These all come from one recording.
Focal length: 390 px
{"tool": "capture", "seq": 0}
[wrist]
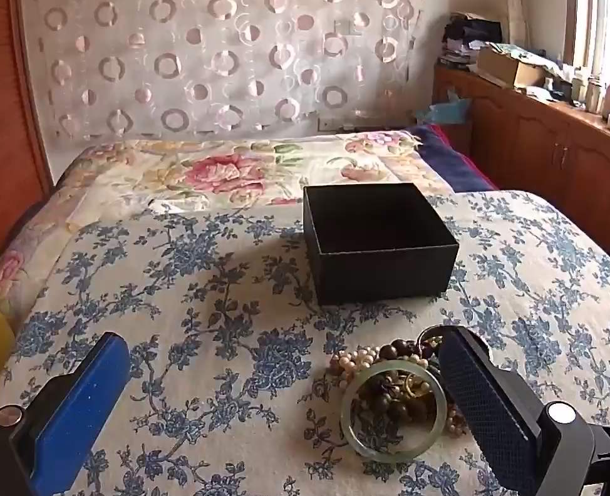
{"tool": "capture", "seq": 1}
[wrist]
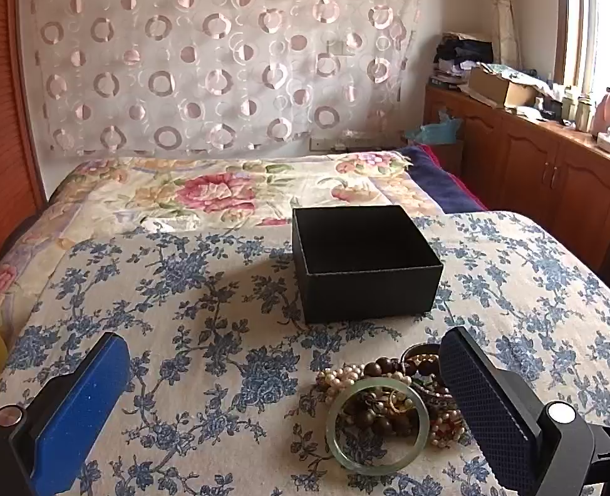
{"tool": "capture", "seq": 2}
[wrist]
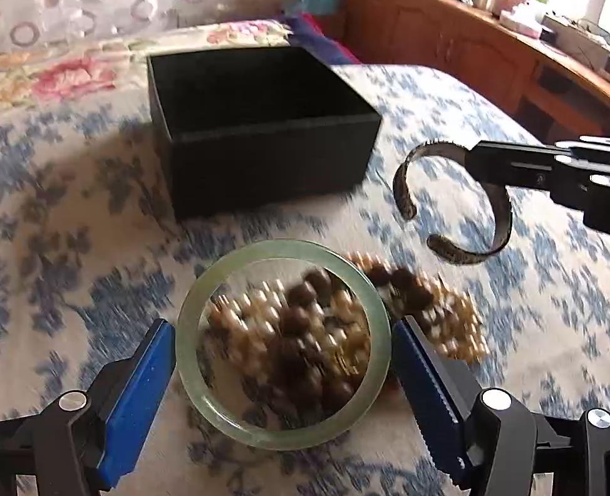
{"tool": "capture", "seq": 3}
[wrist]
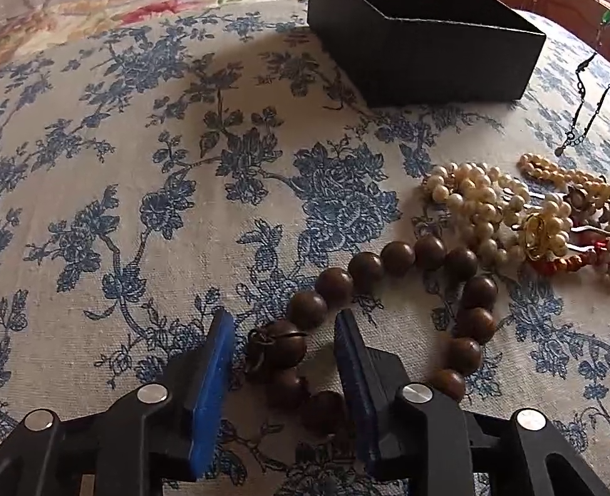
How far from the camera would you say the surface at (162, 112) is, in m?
0.200
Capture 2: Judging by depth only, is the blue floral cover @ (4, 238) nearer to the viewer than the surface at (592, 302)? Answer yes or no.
yes
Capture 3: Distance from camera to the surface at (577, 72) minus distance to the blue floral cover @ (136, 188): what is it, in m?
0.111
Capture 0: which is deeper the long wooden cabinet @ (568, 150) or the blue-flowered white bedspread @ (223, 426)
long wooden cabinet
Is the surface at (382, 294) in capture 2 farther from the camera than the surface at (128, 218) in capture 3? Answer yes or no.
yes
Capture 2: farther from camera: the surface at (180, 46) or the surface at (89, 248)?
surface at (180, 46)
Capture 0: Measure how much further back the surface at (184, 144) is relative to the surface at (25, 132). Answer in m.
0.425
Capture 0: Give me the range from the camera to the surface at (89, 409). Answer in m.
0.079
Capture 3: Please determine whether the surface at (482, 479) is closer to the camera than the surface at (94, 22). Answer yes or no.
yes
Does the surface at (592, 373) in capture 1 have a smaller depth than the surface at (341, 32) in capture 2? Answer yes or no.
yes
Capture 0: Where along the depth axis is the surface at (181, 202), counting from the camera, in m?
1.075
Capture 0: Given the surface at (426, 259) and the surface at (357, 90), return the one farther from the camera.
surface at (357, 90)
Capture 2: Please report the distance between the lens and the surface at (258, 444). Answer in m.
0.117
